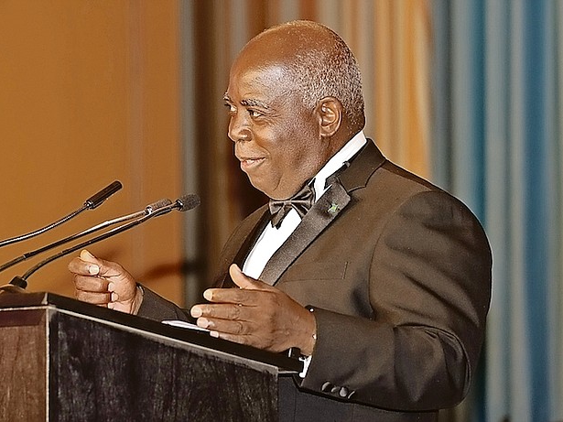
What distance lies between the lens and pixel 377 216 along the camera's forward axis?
4.70m

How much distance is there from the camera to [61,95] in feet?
32.5

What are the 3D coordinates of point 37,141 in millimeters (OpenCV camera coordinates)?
(-1019, -290, 9896)

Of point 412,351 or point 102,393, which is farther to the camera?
point 412,351

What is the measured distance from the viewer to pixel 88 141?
9.94 m

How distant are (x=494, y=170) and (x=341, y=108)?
2.45 meters

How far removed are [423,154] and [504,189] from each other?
57 centimetres

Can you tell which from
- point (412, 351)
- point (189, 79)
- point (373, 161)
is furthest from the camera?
point (189, 79)

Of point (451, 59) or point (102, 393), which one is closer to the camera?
point (102, 393)

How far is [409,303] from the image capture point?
4.37m

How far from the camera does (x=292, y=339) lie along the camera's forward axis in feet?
12.7

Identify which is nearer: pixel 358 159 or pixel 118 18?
pixel 358 159

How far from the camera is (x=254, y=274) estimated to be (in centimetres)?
512

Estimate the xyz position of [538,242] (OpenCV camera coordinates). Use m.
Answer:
(0.79, 0.10, 7.29)

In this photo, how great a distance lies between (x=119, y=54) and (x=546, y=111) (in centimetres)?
311

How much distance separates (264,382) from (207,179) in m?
5.45

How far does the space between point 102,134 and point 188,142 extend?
65 centimetres

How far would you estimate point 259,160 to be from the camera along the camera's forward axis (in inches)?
198

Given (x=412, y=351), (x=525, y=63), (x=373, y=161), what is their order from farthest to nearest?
(x=525, y=63)
(x=373, y=161)
(x=412, y=351)

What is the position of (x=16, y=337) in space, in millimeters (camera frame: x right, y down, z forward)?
(-367, 175, 3282)

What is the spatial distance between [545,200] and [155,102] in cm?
291

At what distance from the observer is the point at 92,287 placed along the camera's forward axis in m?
4.62

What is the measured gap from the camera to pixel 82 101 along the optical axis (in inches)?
392
